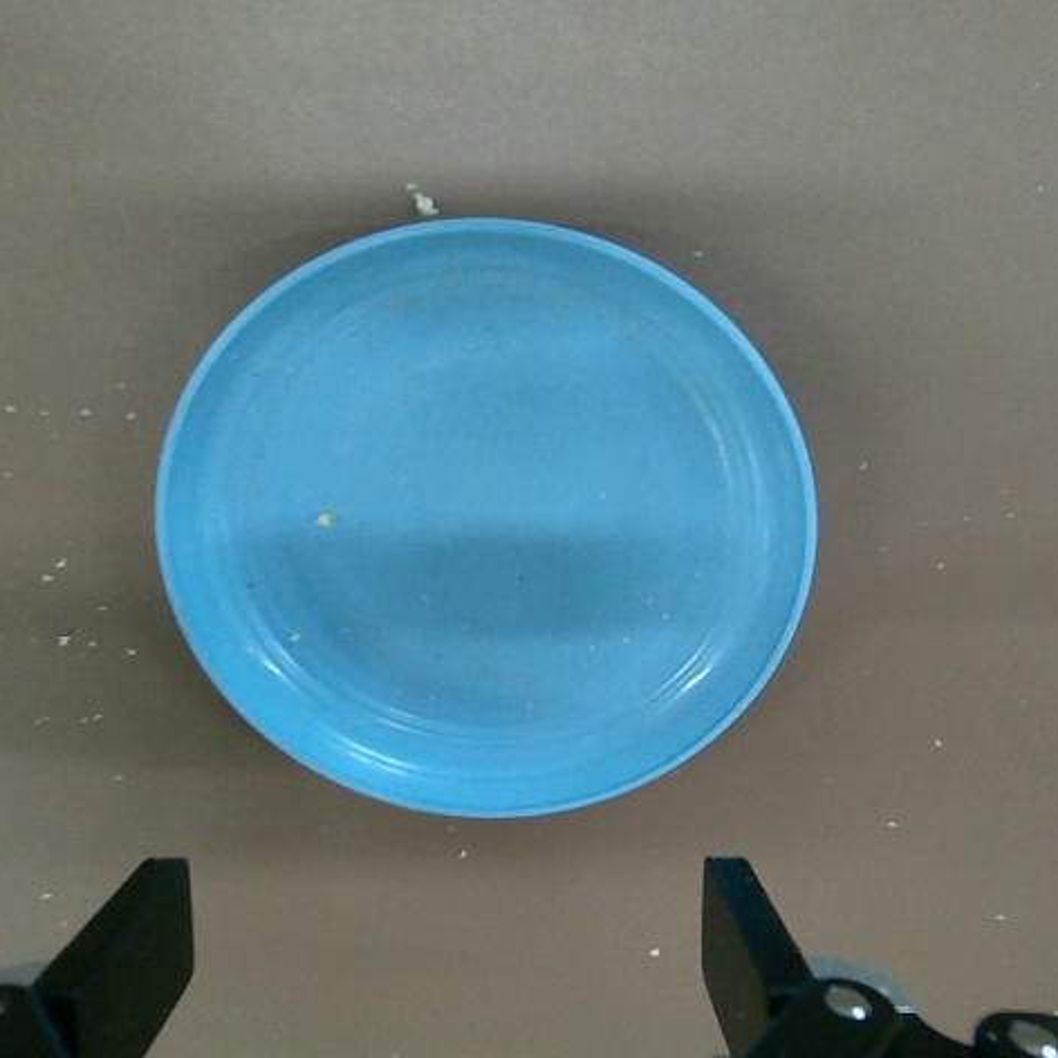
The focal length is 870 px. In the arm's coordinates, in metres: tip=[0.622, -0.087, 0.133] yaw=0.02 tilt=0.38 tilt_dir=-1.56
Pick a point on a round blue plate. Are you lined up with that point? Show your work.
Round blue plate: pixel (489, 494)
Where the gripper would land: (473, 551)
Offset right in the image: about 0.006 m
Offset up in the image: about 0.020 m
Image right, in the arm's axes = (cos(yaw), sin(yaw)) = (cos(0.02), sin(0.02)) = (1.000, 0.020)
Image up, in the arm's axes = (-sin(yaw), cos(yaw)) = (-0.020, 1.000)
Move = offset right * image right + offset up * image up = 0.006 * (1.000, 0.020) + 0.020 * (-0.020, 1.000) = (0.006, 0.020) m
New position = tip + move = (0.622, -0.087) + (0.006, 0.020) = (0.628, -0.067) m
Length of the move = sqrt(0.006^2 + 0.020^2) = 0.021 m
Lined up (within 0.02 m)? 0.021 >= 0.02, so no
